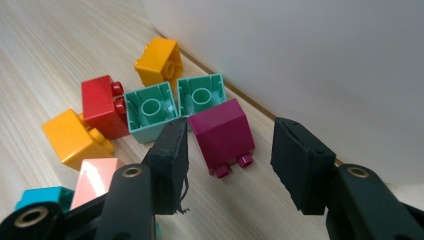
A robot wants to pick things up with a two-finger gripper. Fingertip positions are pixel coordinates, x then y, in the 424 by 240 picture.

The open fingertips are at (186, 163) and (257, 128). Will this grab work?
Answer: Yes

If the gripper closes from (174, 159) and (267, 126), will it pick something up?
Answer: Yes

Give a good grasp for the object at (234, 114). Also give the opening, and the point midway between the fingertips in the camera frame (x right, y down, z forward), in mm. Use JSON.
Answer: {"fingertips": [[184, 162], [260, 130]], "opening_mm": 54, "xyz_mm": [8, 17, 141]}

